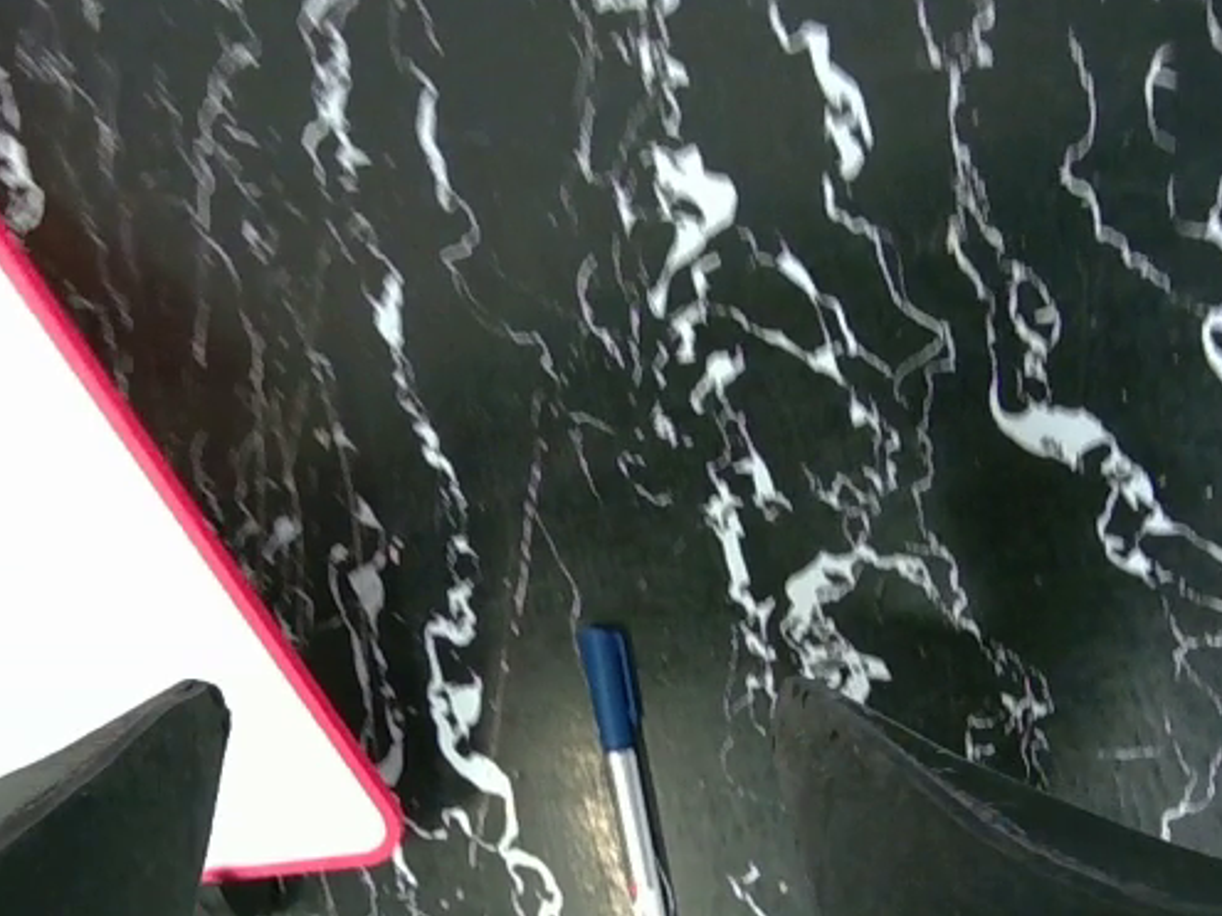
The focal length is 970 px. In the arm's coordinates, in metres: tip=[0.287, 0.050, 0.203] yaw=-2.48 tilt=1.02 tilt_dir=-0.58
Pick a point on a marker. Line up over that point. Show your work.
Marker: pixel (606, 650)
Spot straight below the gripper: (772, 675)
Error right in the picture: about -0.055 m
Error up in the picture: about 0.010 m
Picture right, in the arm's axes = (cos(yaw), sin(yaw)) = (cos(-2.48), sin(-2.48)) = (-0.789, -0.614)
Picture up, in the arm's axes = (-sin(yaw), cos(yaw)) = (0.614, -0.789)
Move = error right * picture right + error up * picture up = -0.055 * (-0.789, -0.614) + 0.010 * (0.614, -0.789) = (0.050, 0.026) m
Goal = tip + move = (0.287, 0.050) + (0.050, 0.026) = (0.337, 0.076) m
Length of the move = sqrt(0.050^2 + 0.026^2) = 0.056 m
Lined up already (within 0.02 m)? 0.056 >= 0.02, so no
